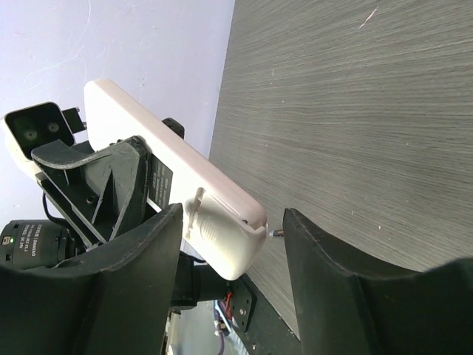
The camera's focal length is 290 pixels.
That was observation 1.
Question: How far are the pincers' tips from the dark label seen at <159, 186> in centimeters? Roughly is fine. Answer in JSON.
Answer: {"answer_cm": 4}

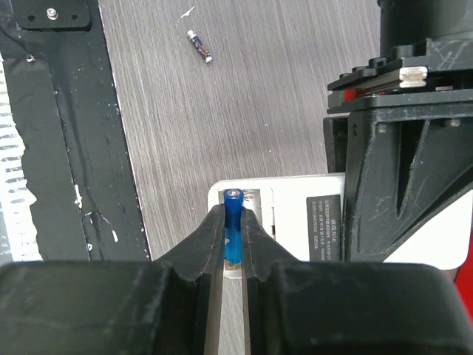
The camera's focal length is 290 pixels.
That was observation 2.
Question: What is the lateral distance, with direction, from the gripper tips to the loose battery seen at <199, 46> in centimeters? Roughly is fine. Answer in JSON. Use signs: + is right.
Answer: {"right_cm": -4}

